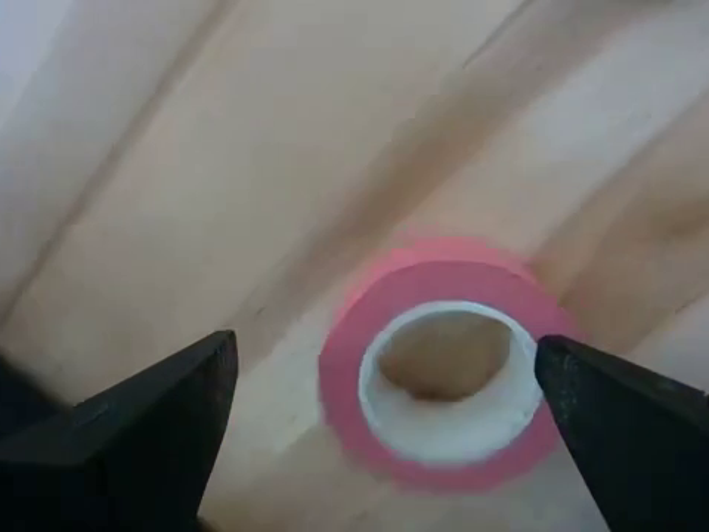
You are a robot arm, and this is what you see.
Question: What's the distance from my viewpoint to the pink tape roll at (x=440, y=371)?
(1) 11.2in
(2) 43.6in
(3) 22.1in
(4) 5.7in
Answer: (4)

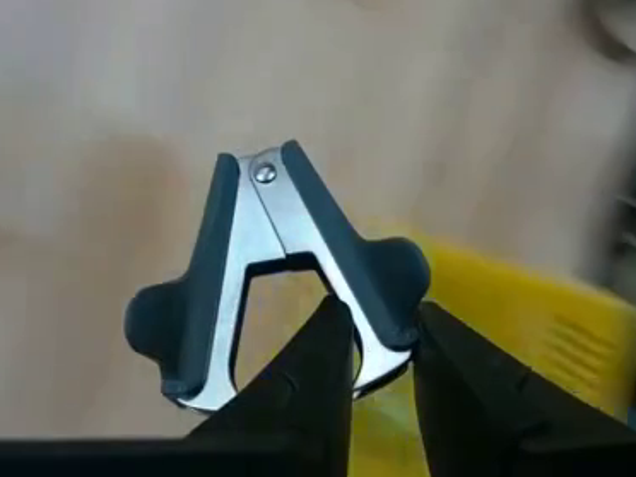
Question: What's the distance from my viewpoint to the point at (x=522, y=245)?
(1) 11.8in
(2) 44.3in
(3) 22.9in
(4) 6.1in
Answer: (1)

